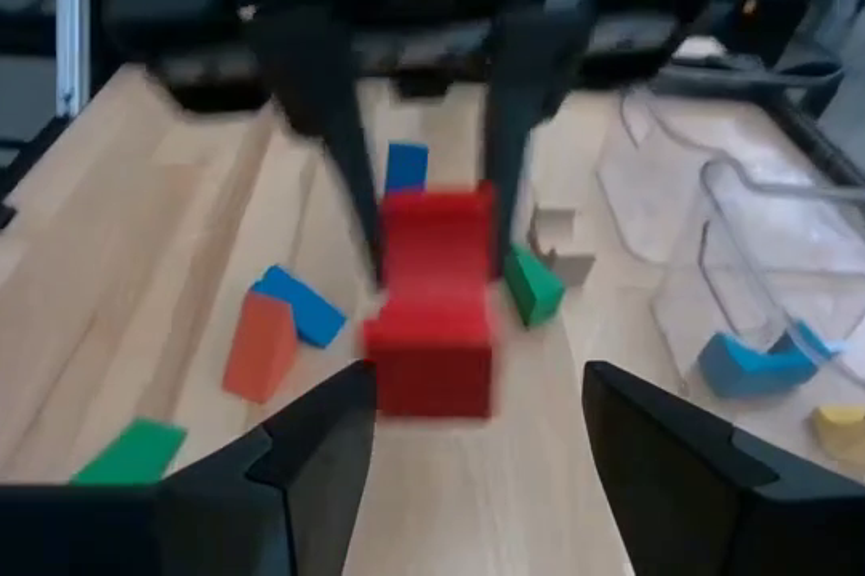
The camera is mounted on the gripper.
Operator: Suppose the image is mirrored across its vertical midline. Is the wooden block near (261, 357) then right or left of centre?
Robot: right
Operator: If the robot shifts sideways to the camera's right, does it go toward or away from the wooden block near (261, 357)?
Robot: away from
